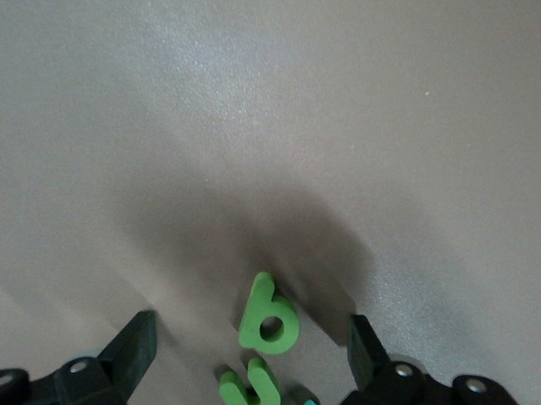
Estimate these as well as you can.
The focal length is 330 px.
how to center the jaws on the green letter seen at column 268, row 316? left or right, up or down, how much -> right by 0.3 in; up by 0.6 in
